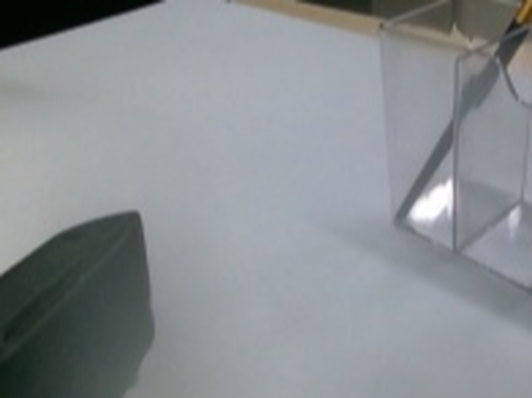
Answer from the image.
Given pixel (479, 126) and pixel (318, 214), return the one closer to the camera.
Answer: pixel (479, 126)
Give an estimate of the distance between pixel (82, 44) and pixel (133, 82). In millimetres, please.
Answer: 135
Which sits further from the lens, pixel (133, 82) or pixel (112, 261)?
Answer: pixel (133, 82)
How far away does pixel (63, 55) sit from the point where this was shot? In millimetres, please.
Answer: 586
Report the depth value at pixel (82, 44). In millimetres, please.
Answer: 606
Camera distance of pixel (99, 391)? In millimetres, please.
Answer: 73
